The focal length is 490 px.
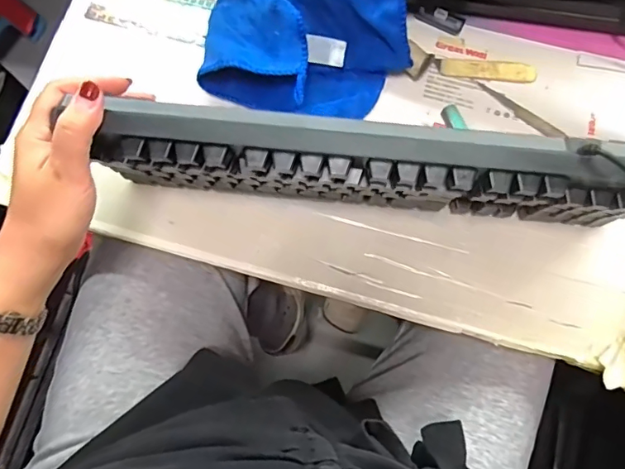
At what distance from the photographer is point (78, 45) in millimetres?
498

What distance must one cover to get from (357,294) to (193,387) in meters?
0.173

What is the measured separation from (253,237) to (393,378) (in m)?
0.206

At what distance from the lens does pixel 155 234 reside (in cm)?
46.2

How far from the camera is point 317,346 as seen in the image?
1.120 m

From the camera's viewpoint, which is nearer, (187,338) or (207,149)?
(207,149)

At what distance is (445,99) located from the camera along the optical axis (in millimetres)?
476

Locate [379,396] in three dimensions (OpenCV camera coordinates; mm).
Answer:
(68, 164, 507)

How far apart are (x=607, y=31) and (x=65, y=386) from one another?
24.91 inches

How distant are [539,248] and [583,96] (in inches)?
6.50

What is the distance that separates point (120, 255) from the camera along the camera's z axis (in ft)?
1.639

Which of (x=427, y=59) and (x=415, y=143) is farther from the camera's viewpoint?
(x=427, y=59)

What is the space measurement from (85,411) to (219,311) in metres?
0.146

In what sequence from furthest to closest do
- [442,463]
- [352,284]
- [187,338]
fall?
[187,338] > [352,284] > [442,463]

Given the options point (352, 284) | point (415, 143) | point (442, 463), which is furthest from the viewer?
point (352, 284)

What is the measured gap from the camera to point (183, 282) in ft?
1.646

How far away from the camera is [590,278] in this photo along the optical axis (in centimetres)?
42.9

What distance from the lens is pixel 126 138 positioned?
34.2 cm

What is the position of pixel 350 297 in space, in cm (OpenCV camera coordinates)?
(3.5, 5.7, 44.9)

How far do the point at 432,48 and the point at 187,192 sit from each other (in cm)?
28.2

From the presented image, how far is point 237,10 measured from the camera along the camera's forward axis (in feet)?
1.533

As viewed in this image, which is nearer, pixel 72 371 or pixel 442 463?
pixel 442 463

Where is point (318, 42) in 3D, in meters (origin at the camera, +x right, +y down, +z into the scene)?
(0.006, -0.181, 0.457)
